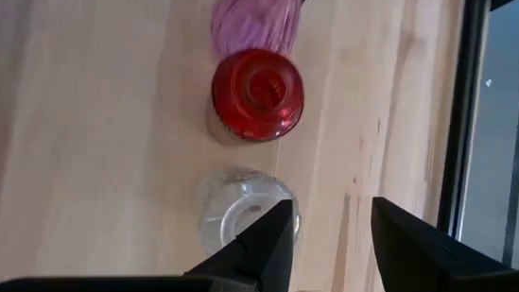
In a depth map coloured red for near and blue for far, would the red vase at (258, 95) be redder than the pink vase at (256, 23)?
yes
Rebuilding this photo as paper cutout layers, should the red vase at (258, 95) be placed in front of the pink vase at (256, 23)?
yes
